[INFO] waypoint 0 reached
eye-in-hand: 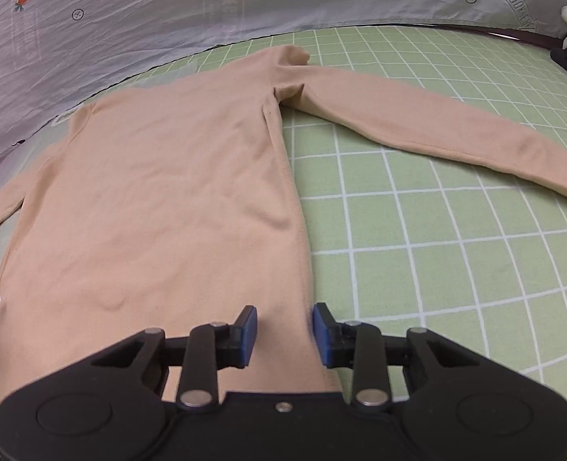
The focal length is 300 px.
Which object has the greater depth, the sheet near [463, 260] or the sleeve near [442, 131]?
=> The sleeve
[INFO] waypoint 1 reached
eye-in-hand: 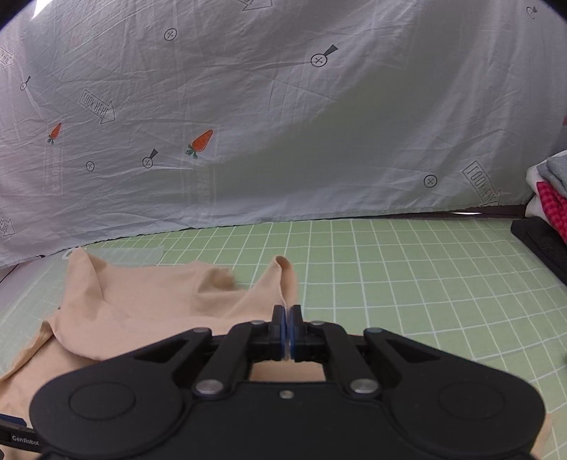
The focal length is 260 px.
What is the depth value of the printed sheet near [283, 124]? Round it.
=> 44 cm
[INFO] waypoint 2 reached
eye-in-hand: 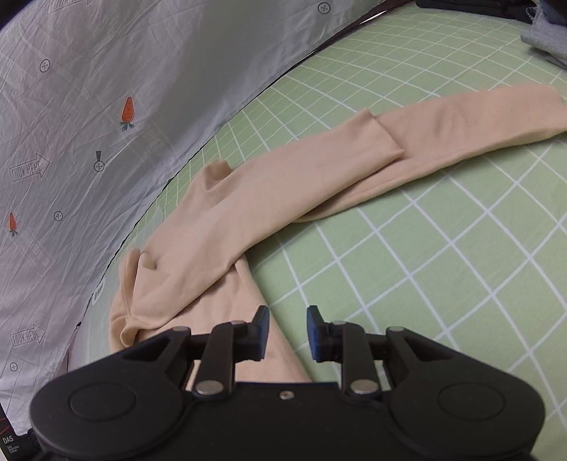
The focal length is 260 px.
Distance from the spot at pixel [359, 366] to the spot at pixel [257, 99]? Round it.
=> 53 cm
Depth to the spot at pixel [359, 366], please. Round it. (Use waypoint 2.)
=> 7 cm
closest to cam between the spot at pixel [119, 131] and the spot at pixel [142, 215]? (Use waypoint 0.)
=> The spot at pixel [142, 215]
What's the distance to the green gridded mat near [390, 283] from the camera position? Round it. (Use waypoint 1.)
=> 34 cm
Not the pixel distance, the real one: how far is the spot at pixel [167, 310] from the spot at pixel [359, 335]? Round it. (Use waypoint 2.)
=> 27 cm
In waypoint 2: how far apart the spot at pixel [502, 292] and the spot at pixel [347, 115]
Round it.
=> 25 cm
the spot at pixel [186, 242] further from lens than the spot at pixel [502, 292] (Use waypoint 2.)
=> Yes
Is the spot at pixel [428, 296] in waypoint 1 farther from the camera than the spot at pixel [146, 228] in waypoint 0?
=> Yes
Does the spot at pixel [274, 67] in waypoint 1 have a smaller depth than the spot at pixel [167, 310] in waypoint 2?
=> No
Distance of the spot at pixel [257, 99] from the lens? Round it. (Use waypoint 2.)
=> 47 cm
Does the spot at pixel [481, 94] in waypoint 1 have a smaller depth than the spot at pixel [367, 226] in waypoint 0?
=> No
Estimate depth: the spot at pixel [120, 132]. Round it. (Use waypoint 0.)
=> 33 cm
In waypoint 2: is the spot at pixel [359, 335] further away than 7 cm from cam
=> Yes
